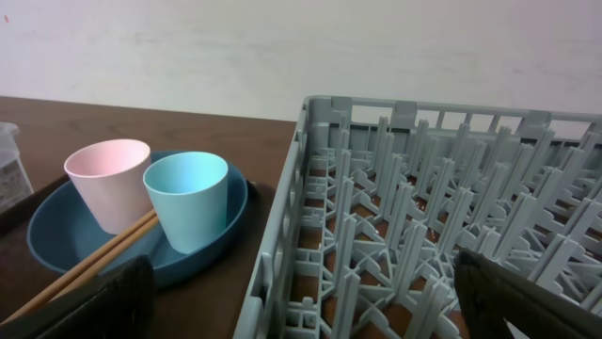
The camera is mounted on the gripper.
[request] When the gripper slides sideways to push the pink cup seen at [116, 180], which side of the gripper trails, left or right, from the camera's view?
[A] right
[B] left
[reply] A
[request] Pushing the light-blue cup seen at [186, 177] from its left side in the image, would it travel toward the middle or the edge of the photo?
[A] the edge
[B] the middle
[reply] B
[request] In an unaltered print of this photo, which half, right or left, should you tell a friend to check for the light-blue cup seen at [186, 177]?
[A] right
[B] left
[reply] B
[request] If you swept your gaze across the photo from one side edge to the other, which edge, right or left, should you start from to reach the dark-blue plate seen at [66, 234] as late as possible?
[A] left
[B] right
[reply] B
